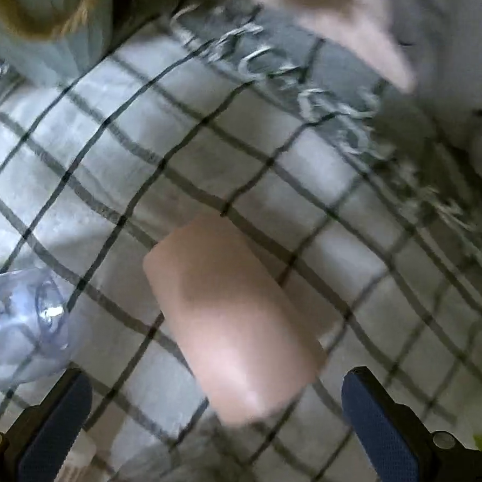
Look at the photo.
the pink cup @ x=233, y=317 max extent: 11.6 cm
